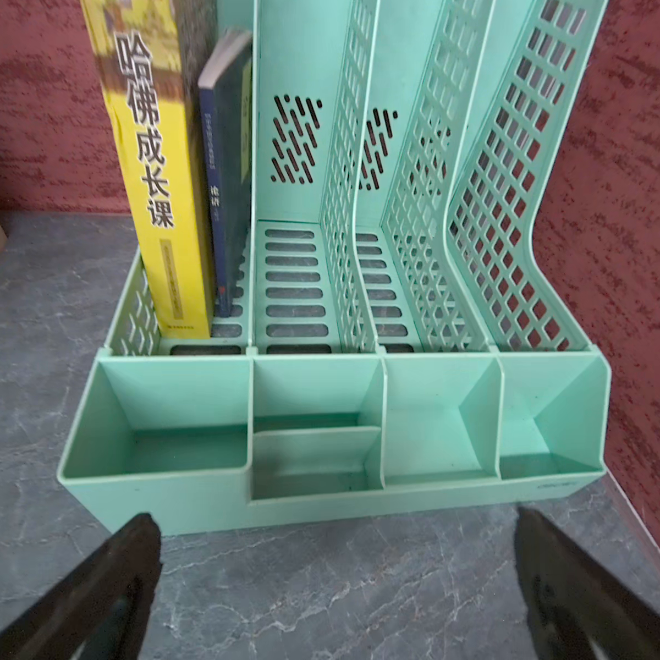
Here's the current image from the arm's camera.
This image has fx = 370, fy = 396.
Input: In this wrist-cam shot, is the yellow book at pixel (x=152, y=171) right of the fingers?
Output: No
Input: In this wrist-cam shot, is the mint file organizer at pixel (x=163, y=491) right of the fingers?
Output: No
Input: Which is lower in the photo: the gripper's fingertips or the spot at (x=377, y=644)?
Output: The spot at (x=377, y=644)
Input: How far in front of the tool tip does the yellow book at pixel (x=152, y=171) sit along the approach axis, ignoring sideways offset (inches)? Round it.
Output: 7 in
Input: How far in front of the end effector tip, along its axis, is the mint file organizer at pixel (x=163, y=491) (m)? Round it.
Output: 0.07 m
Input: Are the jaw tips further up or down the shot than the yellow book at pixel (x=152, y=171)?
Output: Down
